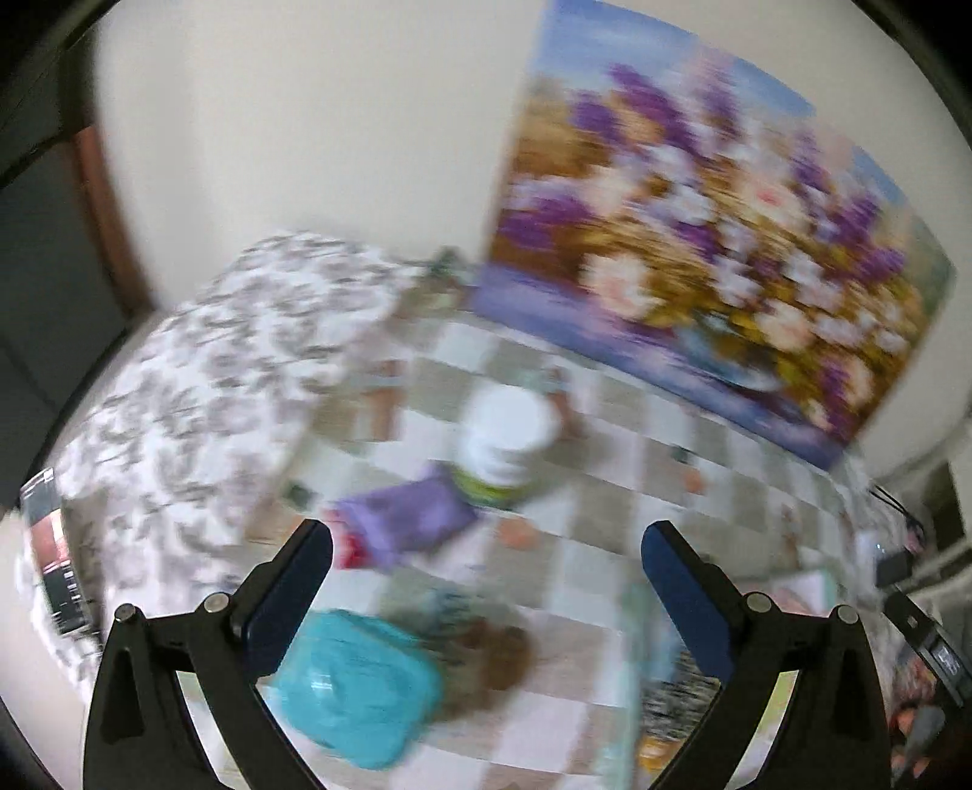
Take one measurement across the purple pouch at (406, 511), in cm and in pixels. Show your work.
Physical size ≈ 5.1 cm
Endpoints: (394, 487), (425, 548)
Size in pixels = √((425 - 394)² + (548 - 487)²) = 68 px
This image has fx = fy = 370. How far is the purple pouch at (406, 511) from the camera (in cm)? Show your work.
Depth = focal length · physical size / size in pixels = 370 · 5.1 / 68 = 27.7 cm
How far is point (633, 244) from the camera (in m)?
0.325
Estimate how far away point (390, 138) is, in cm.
37.3
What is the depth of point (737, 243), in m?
0.282
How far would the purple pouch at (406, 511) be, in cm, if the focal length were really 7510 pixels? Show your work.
Depth = focal length · physical size / size in pixels = 7510 · 5.1 / 68 = 563.2 cm
